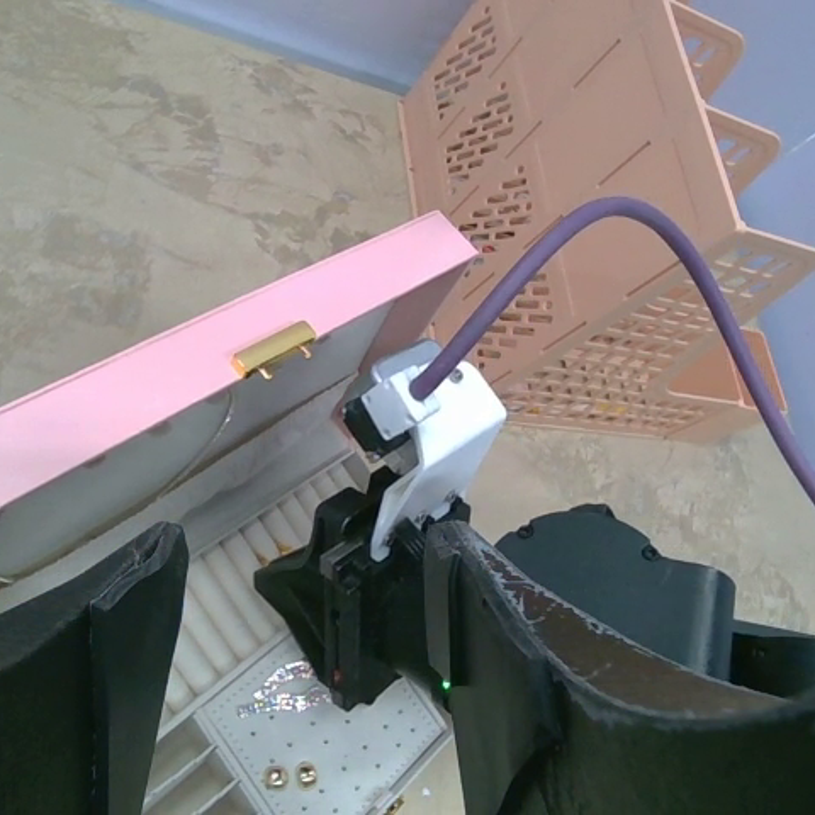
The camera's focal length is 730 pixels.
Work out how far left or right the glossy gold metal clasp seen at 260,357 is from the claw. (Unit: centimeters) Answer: left by 2.3
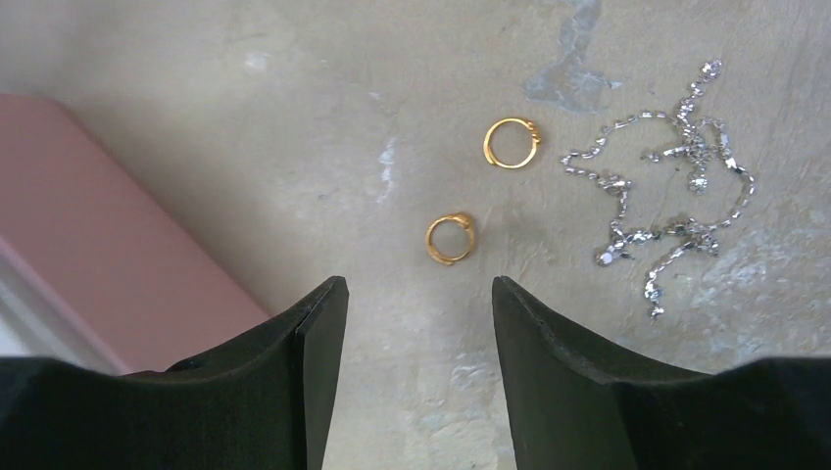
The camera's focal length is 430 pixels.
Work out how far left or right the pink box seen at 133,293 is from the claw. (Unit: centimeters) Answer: left by 11.3
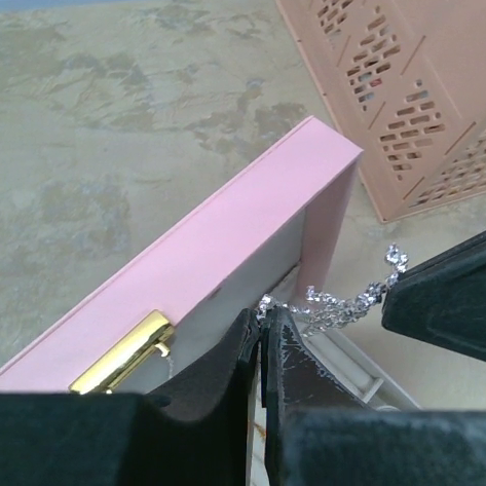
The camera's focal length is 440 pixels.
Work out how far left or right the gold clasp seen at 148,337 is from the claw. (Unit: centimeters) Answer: left by 3.4
